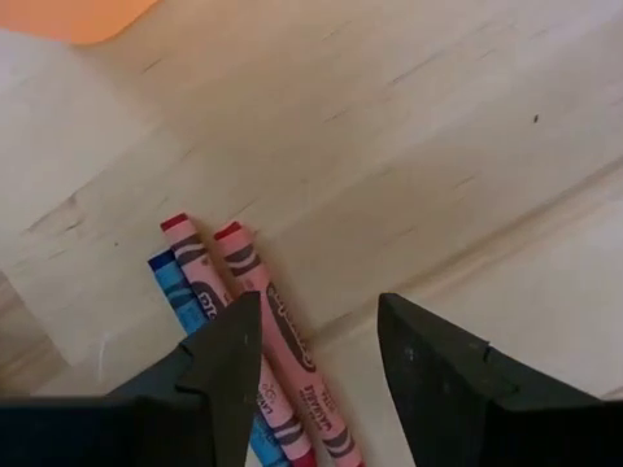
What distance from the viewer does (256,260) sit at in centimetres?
11.9

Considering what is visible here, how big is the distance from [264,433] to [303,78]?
10.1cm

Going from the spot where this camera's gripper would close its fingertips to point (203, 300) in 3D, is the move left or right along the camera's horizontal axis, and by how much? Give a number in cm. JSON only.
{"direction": "left", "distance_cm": 3.3}

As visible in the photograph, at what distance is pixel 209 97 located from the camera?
11.6 centimetres

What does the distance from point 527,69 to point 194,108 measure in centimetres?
8.8

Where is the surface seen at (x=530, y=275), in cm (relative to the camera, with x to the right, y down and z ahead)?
(5.9, 1.2, 11.8)

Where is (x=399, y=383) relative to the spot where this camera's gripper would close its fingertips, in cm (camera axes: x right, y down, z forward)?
(1.6, 1.2, -1.8)

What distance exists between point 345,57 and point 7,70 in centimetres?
10.0

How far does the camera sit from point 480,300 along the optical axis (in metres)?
0.120

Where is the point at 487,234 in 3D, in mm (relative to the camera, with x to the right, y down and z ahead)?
(47, 0, 117)

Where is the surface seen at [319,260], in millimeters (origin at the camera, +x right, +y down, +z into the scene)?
(2, 8, 121)

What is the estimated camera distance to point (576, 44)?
0.357 ft

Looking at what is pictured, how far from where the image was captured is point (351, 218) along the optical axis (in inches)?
4.67

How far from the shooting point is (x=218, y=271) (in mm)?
122

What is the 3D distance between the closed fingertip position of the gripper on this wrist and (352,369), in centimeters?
2.7

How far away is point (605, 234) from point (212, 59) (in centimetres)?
11.5

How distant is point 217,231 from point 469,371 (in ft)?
0.256

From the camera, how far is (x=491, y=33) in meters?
0.109

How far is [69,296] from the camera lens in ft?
0.420

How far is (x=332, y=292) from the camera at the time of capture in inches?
4.81

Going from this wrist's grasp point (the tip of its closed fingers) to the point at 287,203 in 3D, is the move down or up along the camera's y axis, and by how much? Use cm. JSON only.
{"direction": "up", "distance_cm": 2.9}

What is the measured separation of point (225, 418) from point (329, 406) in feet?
0.217
